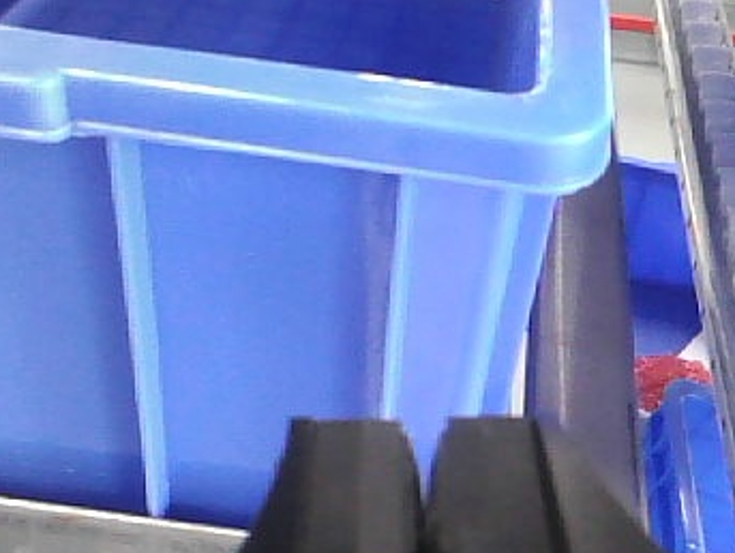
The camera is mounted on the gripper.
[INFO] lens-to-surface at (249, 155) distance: 245 mm
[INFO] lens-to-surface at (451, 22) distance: 623 mm
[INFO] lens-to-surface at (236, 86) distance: 225 mm
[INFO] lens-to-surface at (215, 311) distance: 281 mm
